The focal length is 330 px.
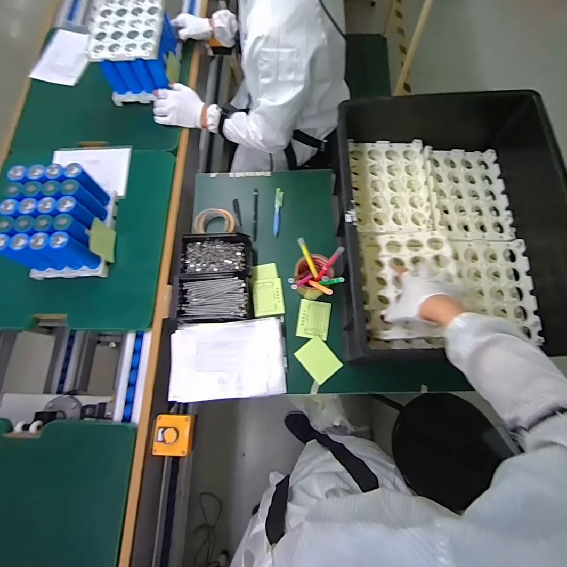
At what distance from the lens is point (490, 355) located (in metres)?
0.439

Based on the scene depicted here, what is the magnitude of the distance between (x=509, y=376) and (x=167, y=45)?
1115 millimetres

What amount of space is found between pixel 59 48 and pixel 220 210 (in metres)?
0.788

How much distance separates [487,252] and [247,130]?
677 millimetres

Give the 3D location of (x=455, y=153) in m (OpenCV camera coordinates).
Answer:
(0.429, -0.323, 0.809)

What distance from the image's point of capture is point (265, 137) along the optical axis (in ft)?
2.848

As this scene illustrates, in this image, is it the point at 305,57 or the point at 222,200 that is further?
the point at 222,200

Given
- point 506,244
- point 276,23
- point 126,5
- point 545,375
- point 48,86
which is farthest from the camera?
point 48,86

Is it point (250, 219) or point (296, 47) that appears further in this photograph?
point (250, 219)

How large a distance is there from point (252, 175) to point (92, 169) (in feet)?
1.425

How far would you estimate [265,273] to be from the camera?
832 millimetres

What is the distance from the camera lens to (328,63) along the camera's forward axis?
2.469ft

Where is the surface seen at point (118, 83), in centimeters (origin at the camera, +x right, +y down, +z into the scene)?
(-47.1, -56.9, 92.6)

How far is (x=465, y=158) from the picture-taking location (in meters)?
0.815

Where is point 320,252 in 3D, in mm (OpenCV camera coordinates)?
(94, -80, 834)

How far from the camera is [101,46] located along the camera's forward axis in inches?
32.83

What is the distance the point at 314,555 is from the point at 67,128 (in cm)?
121.1

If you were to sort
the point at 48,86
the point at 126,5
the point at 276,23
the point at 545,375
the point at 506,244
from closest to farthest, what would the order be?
the point at 545,375
the point at 276,23
the point at 506,244
the point at 126,5
the point at 48,86

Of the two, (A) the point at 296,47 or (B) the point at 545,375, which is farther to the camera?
(A) the point at 296,47

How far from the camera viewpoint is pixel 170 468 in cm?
103.1

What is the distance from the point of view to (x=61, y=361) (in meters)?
1.160

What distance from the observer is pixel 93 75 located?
3.133 feet

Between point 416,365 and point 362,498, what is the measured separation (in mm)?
387
